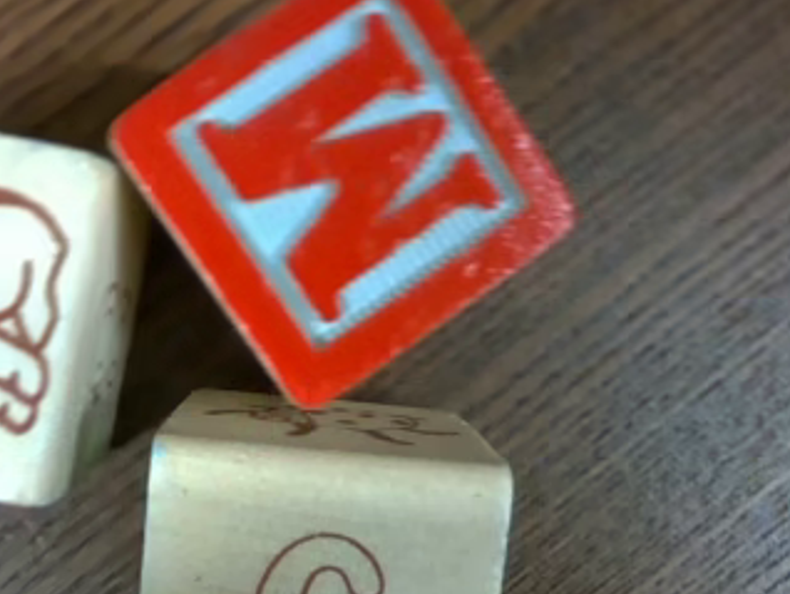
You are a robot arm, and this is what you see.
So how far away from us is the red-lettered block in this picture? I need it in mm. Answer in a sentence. I'd estimate 69 millimeters.
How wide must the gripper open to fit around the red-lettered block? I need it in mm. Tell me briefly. The red-lettered block: about 30 millimeters.
